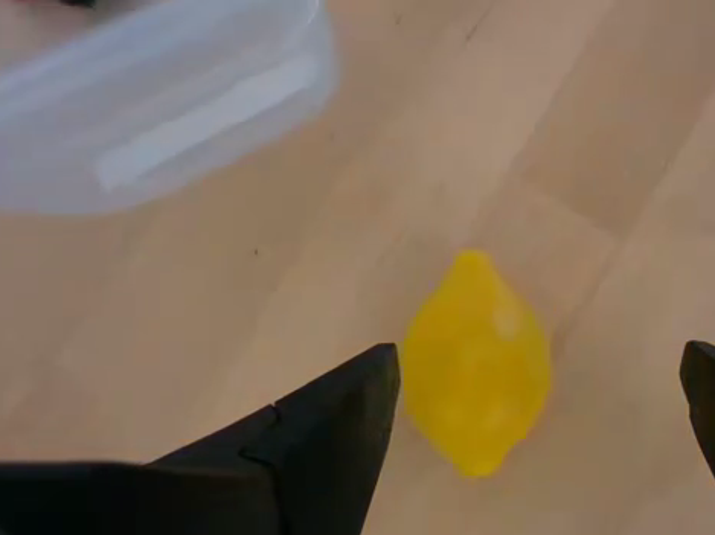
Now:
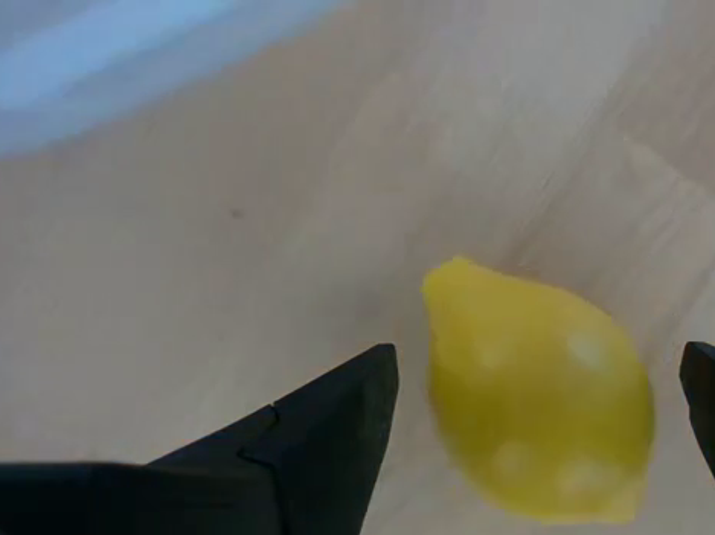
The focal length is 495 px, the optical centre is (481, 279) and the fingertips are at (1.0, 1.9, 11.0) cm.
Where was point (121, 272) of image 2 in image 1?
[168, 302]
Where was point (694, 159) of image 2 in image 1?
[582, 199]
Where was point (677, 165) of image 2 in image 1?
[569, 203]
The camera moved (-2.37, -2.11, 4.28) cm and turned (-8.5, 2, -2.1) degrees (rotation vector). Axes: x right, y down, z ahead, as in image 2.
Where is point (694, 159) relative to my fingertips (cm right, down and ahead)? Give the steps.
Match in image 1: (582, 199)
Lens distortion: small
Without the rotation = (582, 199) rotated by (8.5, -2, 2.1) degrees = (572, 126)
Shift in x = 572 − 694 = -122 px
Pixels from centre = 572 − 481 = 91 px
Depth = (focal length × move right − pixels from centre × move ahead) / shift = (495 × (-2.37) − 91 × 4.28) / (-122) = (-1173.15 − 389.48) / (-122) = -1562.63 / (-122) = 12.8 cm
Right of the camera = (x − centre x) × depth / focal length = (694 − 481) × 12.8 / 495 = 5.5 cm
Down from the camera = (y − centre y) × depth / focal length = (159 − 279) × 12.8 / 495 = -3.1 cm
Offset = (right, down, depth) − fingertips = (5.5, -3.1, 12.8) − (1.0, 1.9, 11.0) = (4.5, -5.0, 1.8) cm
Between the fingers? no
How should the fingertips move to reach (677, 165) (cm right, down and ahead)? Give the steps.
Match in image 1: (569, 203)
Lens distortion: small
Without the rotation = (569, 203) rotated by (8.5, -2, 2.1) degrees = (558, 129)
Shift in x = 558 − 677 = -119 px
Pixels from centre = 558 − 481 = 77 px
Depth = (focal length × move right − pixels from centre × move ahead) / shift = (495 × (-2.37) − 77 × 4.28) / (-119) = (-1173.15 − 329.56) / (-119) = -1502.71 / (-119) = 12.6 cm
Right of the camera = (x − centre x) × depth / focal length = (677 − 481) × 12.6 / 495 = 5.0 cm
Down from the camera = (y − centre y) × depth / focal length = (165 − 279) × 12.6 / 495 = -2.9 cm
Offset = (right, down, depth) − fingertips = (5.0, -2.9, 12.6) − (1.0, 1.9, 11.0) = (4.0, -4.8, 1.6) cm
Between the fingers? no
